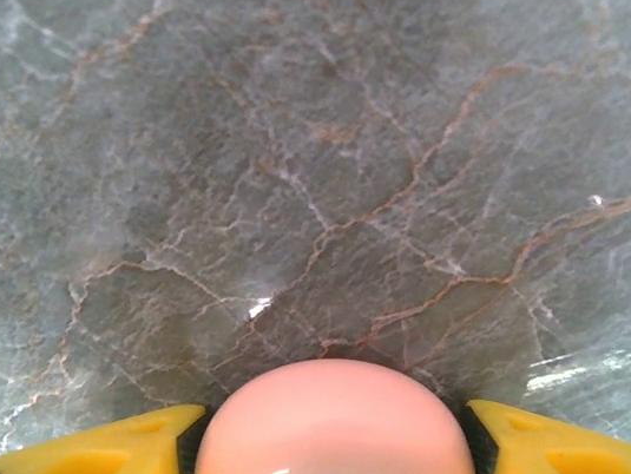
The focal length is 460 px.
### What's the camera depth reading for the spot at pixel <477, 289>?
7.7 centimetres

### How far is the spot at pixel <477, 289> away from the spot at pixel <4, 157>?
7.6 centimetres

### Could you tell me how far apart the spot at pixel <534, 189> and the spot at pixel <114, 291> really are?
7.0 centimetres

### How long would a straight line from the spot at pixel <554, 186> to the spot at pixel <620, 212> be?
1.2 centimetres

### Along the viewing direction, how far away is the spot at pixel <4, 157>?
7.0 centimetres

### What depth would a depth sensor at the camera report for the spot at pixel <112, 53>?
6.3 centimetres

